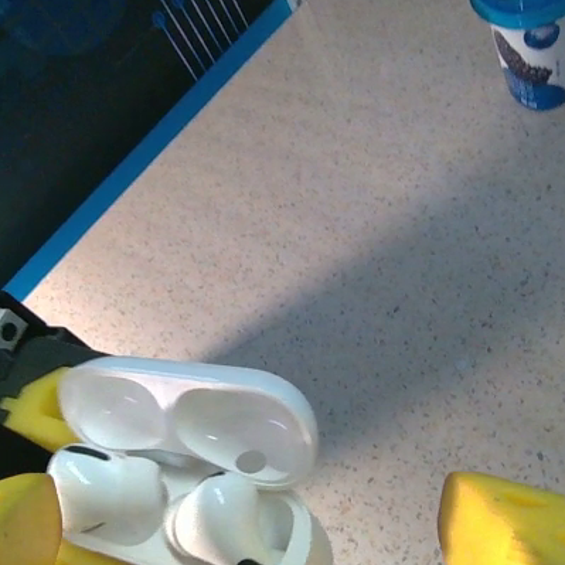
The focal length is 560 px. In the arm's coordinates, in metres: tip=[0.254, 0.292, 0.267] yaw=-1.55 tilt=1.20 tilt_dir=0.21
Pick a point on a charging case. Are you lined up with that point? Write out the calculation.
Charging case: pixel (201, 418)
Spot straight below the gripper: (263, 512)
Offset right in the picture ≈ -0.010 m
Offset up in the picture ≈ 0.018 m
Picture right, in the arm's axes = (cos(yaw), sin(yaw)) = (cos(-1.55), sin(-1.55)) = (0.021, -1.000)
Picture up, in the arm's axes = (-sin(yaw), cos(yaw)) = (1.000, 0.021)
Move = offset right × picture right + offset up × picture up = -0.010 × (0.021, -1.000) + 0.018 × (1.000, 0.021) = (0.018, 0.010) m
Goal = tip + move = (0.254, 0.292) + (0.018, 0.010) = (0.272, 0.302) m
Distance to move = √(0.018² + 0.010²) = 0.021 m
Lined up (within 0.02 m)? 0.021 ≥ 0.02, so no
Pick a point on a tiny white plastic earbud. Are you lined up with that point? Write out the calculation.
Tiny white plastic earbud: pixel (113, 496)
Spot straight below the gripper: (263, 512)
Offset right in the picture ≈ -0.031 m
Offset up in the picture ≈ 0.007 m
Picture right, in the arm's axes = (cos(yaw), sin(yaw)) = (cos(-1.55), sin(-1.55)) = (0.021, -1.000)
Picture up, in the arm's axes = (-sin(yaw), cos(yaw)) = (1.000, 0.021)
Move = offset right × picture right + offset up × picture up = -0.031 × (0.021, -1.000) + 0.007 × (1.000, 0.021) = (0.006, 0.031) m
Goal = tip + move = (0.254, 0.292) + (0.006, 0.031) = (0.260, 0.323) m
Distance to move = √(0.006² + 0.031²) = 0.032 m
Lined up (within 0.02 m)? 0.032 ≥ 0.02, so no
